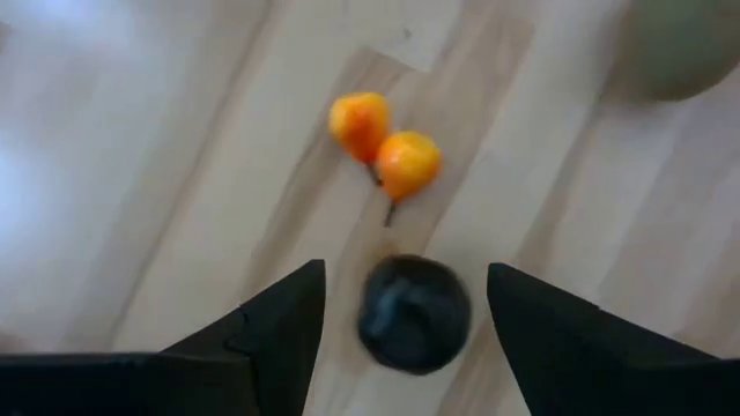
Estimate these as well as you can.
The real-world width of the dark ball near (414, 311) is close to 1.8 in.
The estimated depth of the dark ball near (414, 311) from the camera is 6.1 in.
